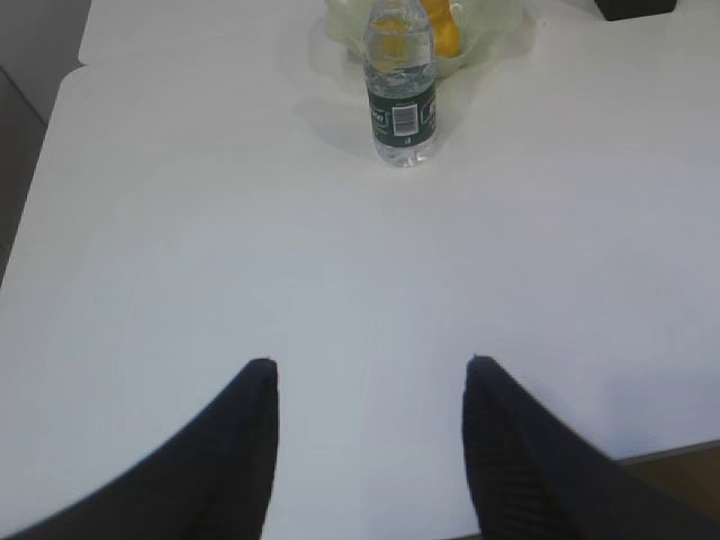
The desk @ (x=225, y=246) is how far from the camera?
[A] 49.2 cm [B] 23.9 cm
[A] 49.2 cm
Depth estimate for point (x=665, y=433), please.
[A] 69.8 cm [B] 35.3 cm [C] 138.3 cm
[B] 35.3 cm
Point (x=528, y=242) and point (x=215, y=113): how much farther off is the second one?
[A] 15.4 cm [B] 9.5 cm
[A] 15.4 cm
